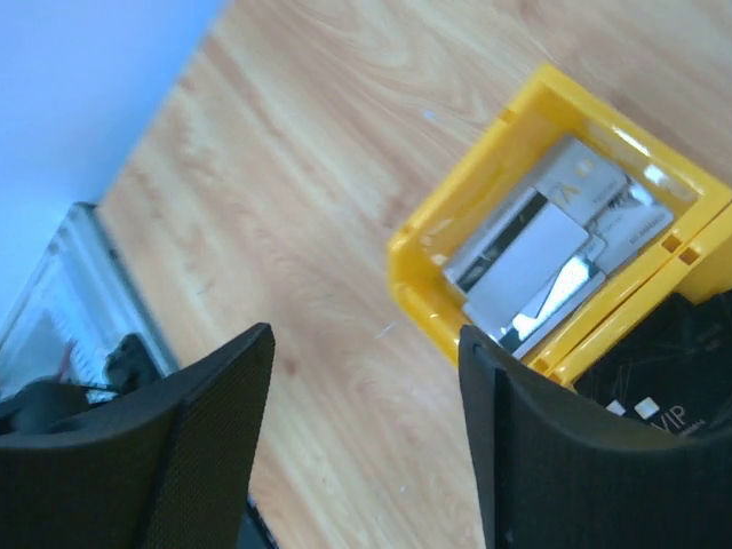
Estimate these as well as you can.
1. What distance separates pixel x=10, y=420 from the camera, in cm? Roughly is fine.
Approximately 41 cm
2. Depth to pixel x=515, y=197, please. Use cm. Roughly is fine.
Approximately 33 cm
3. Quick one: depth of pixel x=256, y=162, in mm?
Approximately 485 mm
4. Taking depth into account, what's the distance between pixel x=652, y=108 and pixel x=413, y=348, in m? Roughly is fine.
Approximately 0.23 m
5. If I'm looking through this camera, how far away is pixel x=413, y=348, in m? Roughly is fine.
Approximately 0.38 m
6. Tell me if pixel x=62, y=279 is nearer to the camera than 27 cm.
No
